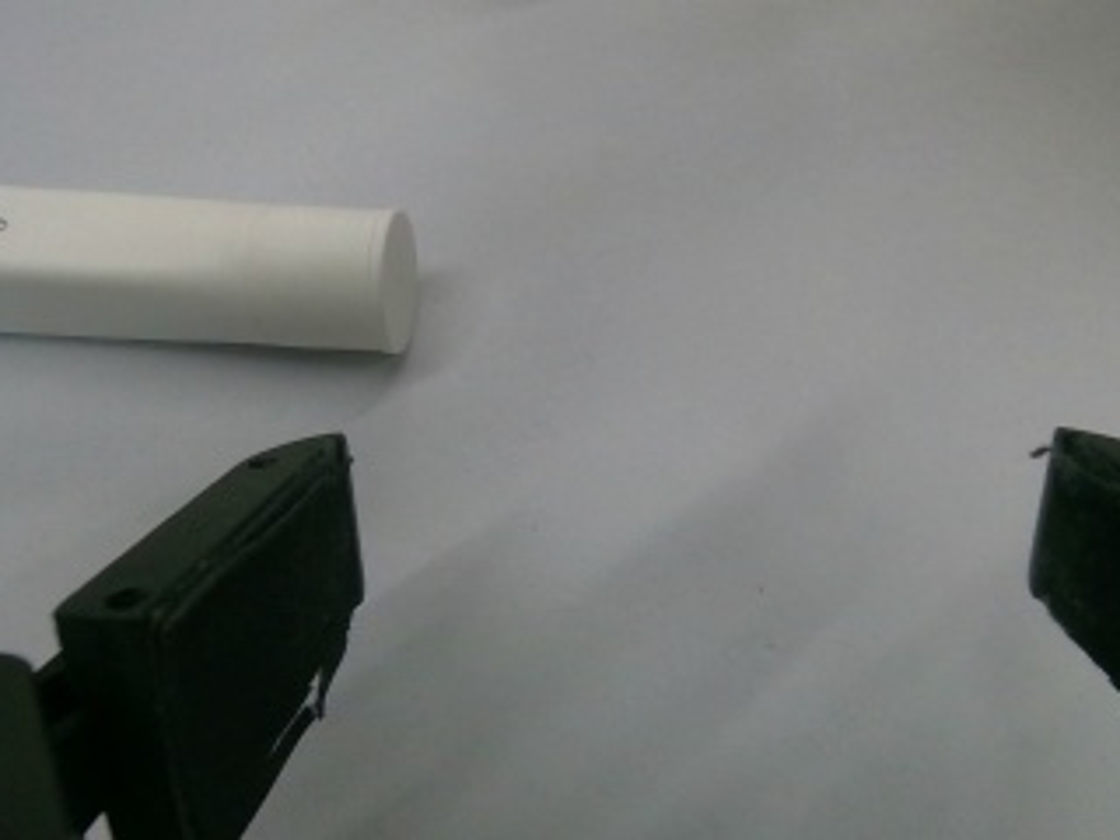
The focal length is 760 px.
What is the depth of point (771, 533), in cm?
13.0
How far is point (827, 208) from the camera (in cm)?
16.7
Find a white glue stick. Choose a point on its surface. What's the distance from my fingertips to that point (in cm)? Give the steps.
Where the fingertips would meet: at (681, 470), depth ≈ 11.4 cm
White glue stick: at (155, 267), depth ≈ 12.1 cm
Forward = object depth - fingertip depth = 12.1 - 11.4 = 0.7 cm
Right of the fingertips ≈ -8.4 cm
Down from the fingertips ≈ -3.2 cm
Straight-line distance = sqrt(forward^2 + right^2 + down^2) = sqrt(0.7^2 + (-8.4)^2 + (-3.2)^2) = 9.0 cm
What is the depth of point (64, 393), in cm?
13.2
